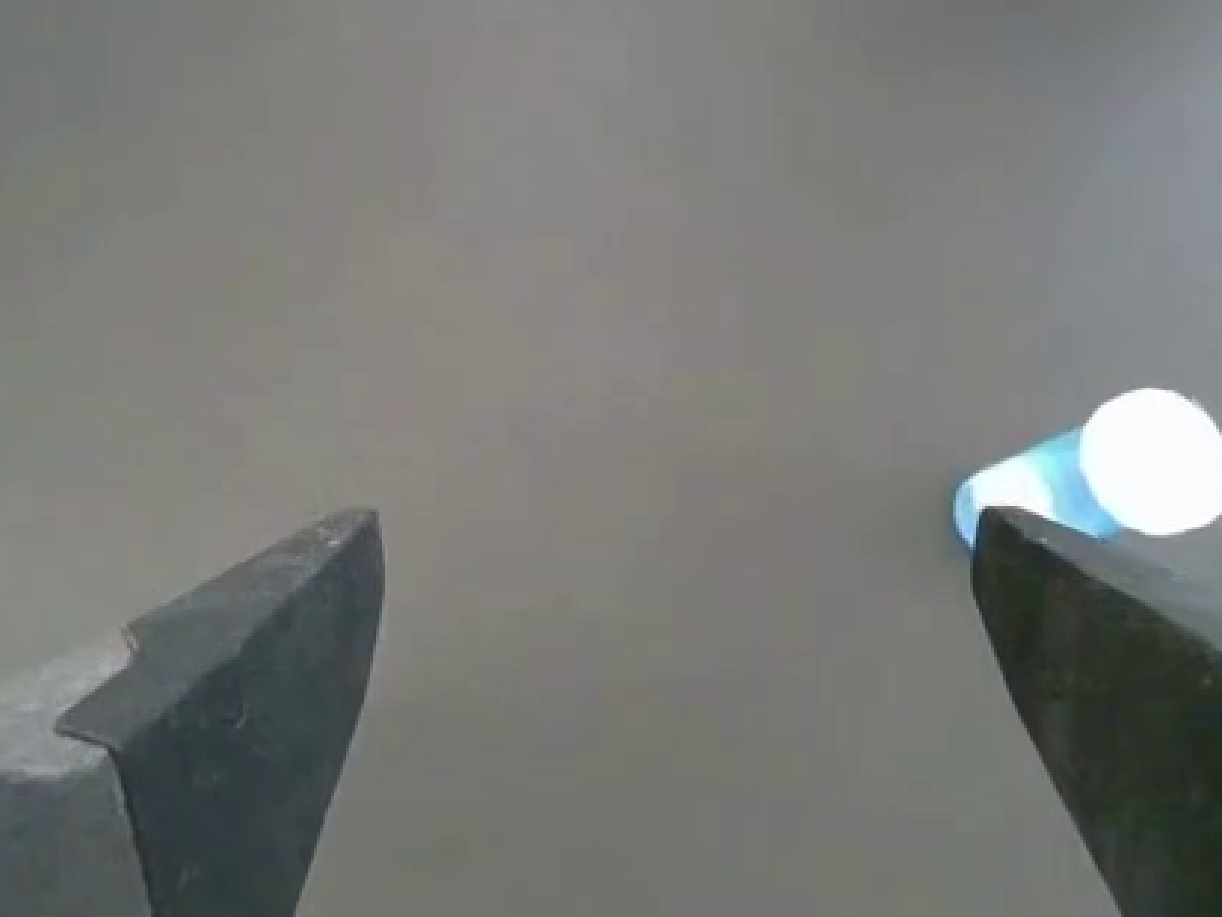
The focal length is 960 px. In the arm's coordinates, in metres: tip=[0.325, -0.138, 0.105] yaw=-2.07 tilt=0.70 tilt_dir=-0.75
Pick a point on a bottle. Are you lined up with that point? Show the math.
Bottle: pixel (1111, 471)
Where the gripper would land if lowered straight down: (529, 637)
Gap right in the picture ≈ 0.103 m
Gap up in the picture ≈ 0.026 m
Picture right, in the arm's axes = (cos(yaw), sin(yaw)) = (cos(-2.07), sin(-2.07)) = (-0.479, -0.878)
Picture up, in the arm's axes = (-sin(yaw), cos(yaw)) = (0.878, -0.479)
Move = gap right × picture right + gap up × picture up = 0.103 × (-0.479, -0.878) + 0.026 × (0.878, -0.479) = (-0.027, -0.103) m
Goal = tip + move = (0.325, -0.138) + (-0.027, -0.103) = (0.298, -0.241) m
Distance to move = √((-0.027)² + (-0.103)²) = 0.106 m
Lined up (within 0.02 m)? 0.106 ≥ 0.02, so no
